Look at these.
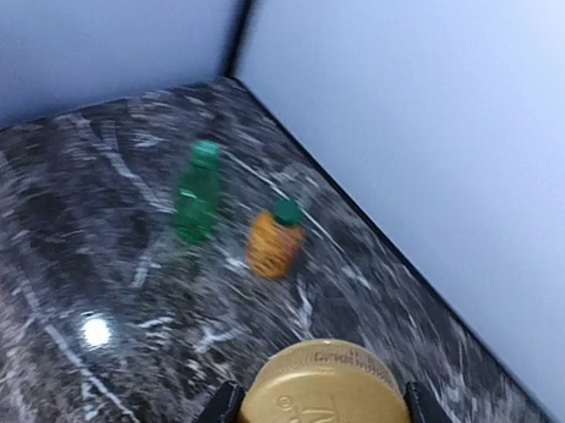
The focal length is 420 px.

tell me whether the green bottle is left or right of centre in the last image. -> Left.
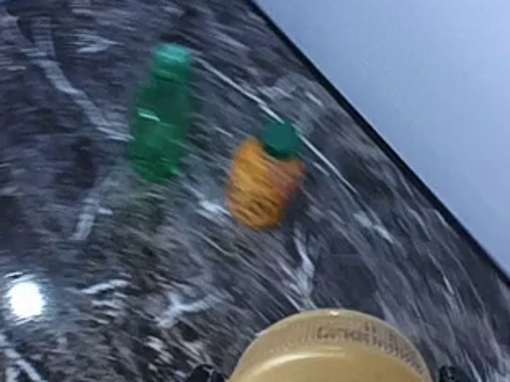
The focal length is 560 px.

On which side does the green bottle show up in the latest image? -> Left.
